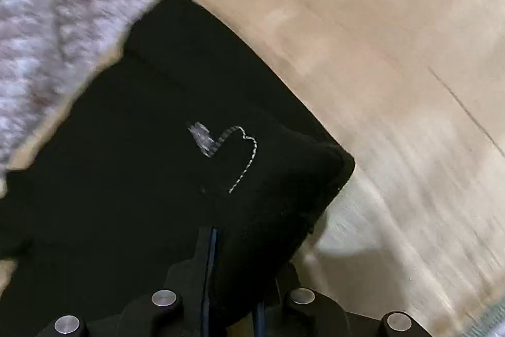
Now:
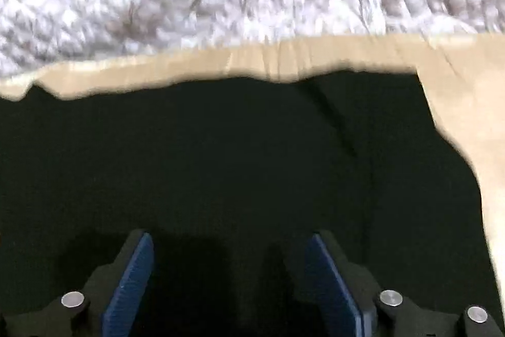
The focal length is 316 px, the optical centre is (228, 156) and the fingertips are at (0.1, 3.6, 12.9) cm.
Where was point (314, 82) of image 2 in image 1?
[124, 49]
